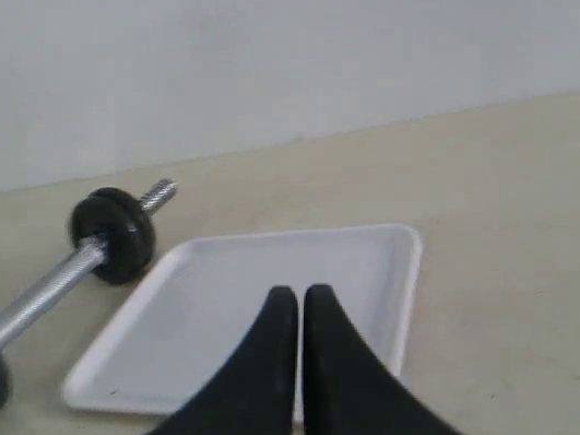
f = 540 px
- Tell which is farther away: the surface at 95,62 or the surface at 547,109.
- The surface at 95,62.
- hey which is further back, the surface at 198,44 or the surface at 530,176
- The surface at 198,44.
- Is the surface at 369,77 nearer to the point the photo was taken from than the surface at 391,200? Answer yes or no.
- No.
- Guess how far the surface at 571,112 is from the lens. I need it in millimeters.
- 555 millimetres.
